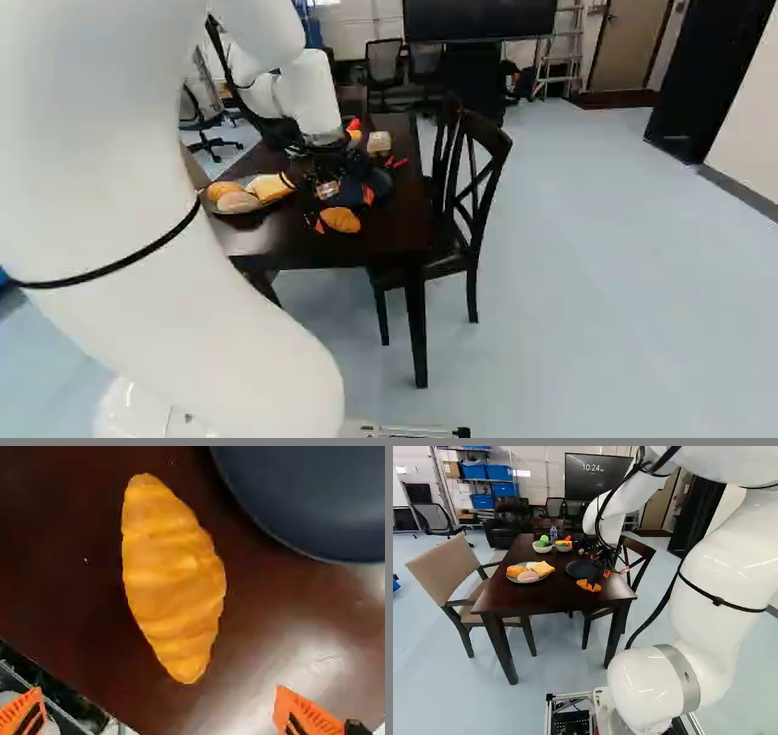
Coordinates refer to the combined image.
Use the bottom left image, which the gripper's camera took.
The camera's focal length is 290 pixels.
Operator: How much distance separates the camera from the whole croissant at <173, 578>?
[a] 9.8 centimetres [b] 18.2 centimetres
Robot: b
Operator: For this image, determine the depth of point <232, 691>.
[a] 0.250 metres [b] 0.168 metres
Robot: a
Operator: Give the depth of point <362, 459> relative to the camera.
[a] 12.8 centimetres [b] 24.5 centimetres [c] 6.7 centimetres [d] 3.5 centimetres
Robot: b
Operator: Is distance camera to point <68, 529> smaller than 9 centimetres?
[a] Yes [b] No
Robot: b
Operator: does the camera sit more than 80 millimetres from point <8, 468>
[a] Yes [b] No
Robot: a
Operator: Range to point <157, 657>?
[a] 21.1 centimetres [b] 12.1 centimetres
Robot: a
